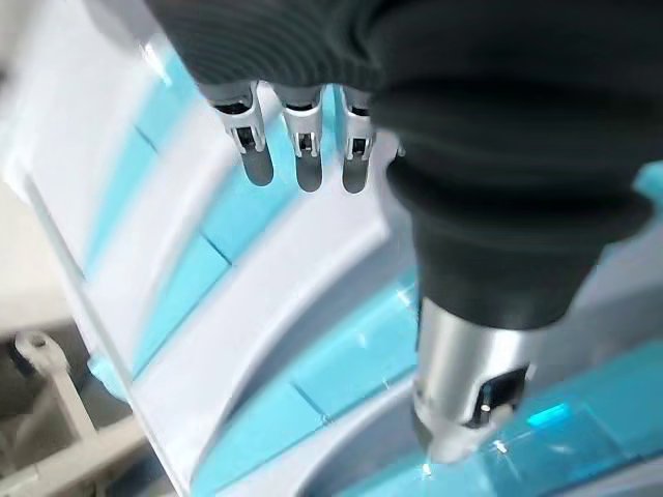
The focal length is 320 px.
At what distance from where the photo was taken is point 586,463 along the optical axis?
0.104 meters

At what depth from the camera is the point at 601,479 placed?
102 mm

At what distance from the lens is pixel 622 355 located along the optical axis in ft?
0.321

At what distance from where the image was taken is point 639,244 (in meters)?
0.094

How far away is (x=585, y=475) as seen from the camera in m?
0.104

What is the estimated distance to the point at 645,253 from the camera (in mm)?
94

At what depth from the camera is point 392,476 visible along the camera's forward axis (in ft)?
0.458
